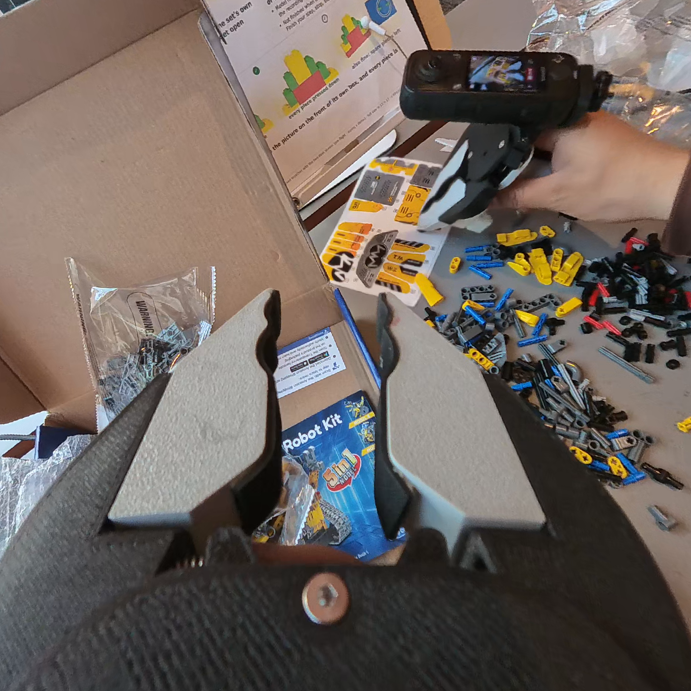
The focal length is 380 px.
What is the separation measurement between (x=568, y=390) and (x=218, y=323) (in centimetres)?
31.1

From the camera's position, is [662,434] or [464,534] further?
[662,434]

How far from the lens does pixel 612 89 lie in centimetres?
39.2

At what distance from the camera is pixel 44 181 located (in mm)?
287

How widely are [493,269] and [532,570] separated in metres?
0.37

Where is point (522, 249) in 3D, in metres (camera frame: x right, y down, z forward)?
(0.177, -0.098, 0.390)

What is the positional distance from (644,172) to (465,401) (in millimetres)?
292

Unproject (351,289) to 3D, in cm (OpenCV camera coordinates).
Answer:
(0.5, -6.3, 41.7)

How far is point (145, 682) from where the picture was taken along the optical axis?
0.04m

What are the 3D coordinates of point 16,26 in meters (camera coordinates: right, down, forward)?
(-0.196, -0.190, 0.211)

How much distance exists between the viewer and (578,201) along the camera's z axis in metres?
0.30

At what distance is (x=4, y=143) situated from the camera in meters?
0.27

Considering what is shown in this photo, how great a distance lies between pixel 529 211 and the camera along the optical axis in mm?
409

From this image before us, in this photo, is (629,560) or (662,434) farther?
(662,434)

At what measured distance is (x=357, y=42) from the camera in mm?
373

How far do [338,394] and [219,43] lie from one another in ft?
0.92

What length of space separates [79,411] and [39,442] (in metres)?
0.04

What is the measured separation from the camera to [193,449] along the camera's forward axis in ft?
0.24

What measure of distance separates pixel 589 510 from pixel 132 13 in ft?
1.13

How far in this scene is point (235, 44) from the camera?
32.5cm
